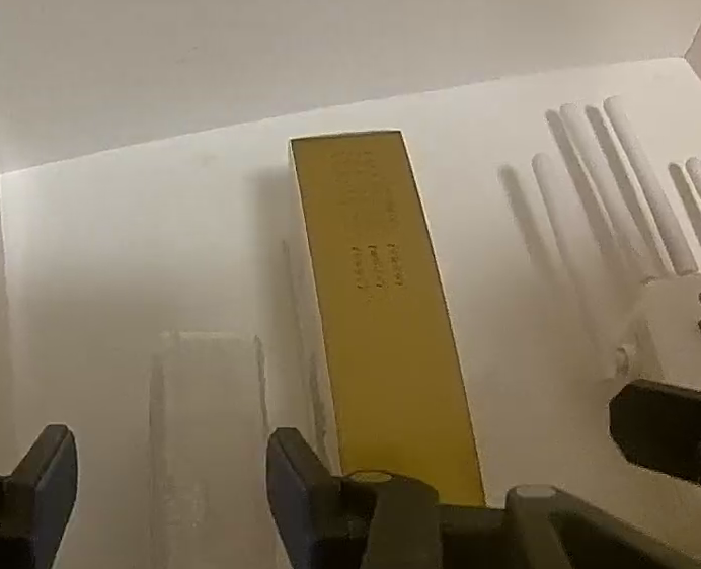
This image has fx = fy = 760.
Operator: Estimate the distance between the camera and pixel column 118, row 256. I need it in centimetres.
Robot: 26.5
Operator: Could you tell me how far apart pixel column 581, row 81 and pixel column 166, row 238 really are, in centimetres?
Robot: 20.0
Operator: What's the distance between pixel column 188, row 17 and pixel column 118, row 256, in centimetres?
Robot: 9.0
Operator: Tell me by how much pixel column 581, row 81 is farther from the camera than pixel column 477, row 388. I need it in centimetres.
Robot: 7.1
